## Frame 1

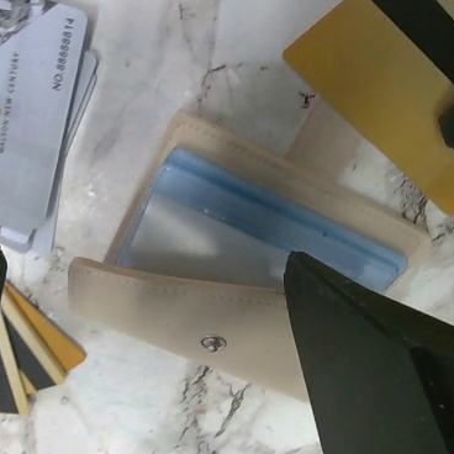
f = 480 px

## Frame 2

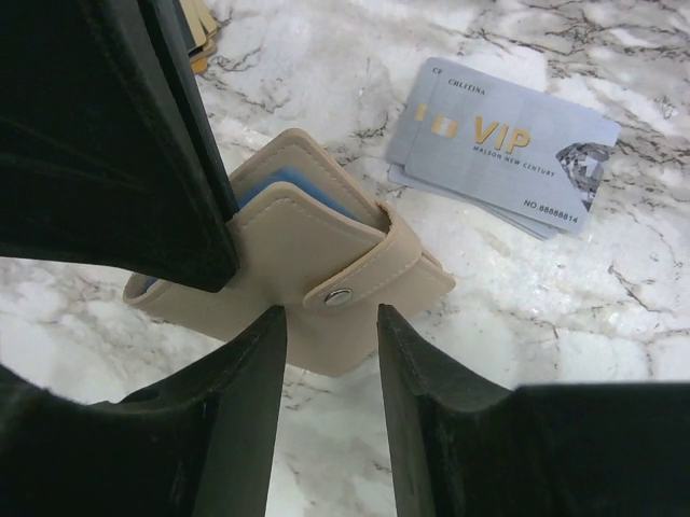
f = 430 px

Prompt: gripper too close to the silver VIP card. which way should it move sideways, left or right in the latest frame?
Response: Left

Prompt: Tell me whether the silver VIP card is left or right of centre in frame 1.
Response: Left

